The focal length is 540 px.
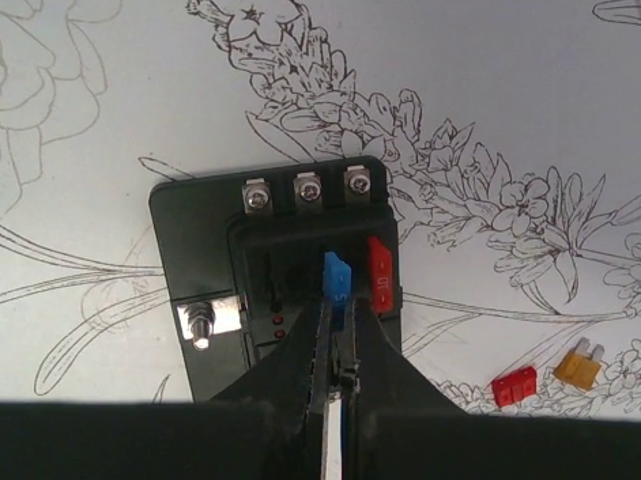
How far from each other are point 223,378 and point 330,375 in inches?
3.68

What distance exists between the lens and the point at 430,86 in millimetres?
163

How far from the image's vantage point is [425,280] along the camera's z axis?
187 millimetres

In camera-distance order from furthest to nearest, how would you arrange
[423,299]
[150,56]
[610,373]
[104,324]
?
1. [610,373]
2. [423,299]
3. [104,324]
4. [150,56]

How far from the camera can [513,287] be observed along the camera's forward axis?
0.642 ft

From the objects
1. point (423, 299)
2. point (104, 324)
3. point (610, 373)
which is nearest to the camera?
point (104, 324)

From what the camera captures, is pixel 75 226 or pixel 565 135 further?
pixel 565 135

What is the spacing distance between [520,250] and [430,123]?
0.198 ft

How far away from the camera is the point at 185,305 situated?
16.5cm

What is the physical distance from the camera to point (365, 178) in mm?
160

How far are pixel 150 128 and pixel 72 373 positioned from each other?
0.269 feet

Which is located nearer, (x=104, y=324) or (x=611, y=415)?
(x=104, y=324)

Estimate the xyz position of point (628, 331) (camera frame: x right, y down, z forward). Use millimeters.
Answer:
(129, 38, 216)

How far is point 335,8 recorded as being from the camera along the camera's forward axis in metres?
0.149

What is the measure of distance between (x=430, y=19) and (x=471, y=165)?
48 mm

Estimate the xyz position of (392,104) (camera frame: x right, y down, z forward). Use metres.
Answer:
(0.022, -0.041, 0.162)

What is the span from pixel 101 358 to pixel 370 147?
108mm

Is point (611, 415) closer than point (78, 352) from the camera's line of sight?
No

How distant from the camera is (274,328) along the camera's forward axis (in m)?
0.157

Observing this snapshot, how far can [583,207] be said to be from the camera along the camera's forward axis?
19.0cm

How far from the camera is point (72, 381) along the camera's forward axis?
0.172 m

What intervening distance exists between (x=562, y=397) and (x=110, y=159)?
198mm

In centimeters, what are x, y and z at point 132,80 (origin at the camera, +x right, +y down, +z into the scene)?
(-5.0, -4.3, 14.5)
